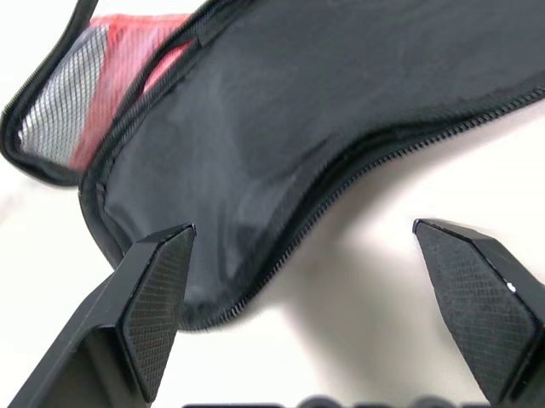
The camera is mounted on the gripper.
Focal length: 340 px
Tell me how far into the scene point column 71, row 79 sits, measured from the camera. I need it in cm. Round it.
Depth: 21 cm.

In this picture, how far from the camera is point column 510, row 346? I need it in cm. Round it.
About 6 cm from the camera.

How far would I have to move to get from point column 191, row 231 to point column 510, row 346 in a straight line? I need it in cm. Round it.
It's about 8 cm.

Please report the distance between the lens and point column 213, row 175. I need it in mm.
Point column 213, row 175 sits about 147 mm away.

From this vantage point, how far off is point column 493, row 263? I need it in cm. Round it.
Roughly 7 cm.

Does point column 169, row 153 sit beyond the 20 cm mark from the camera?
Nope

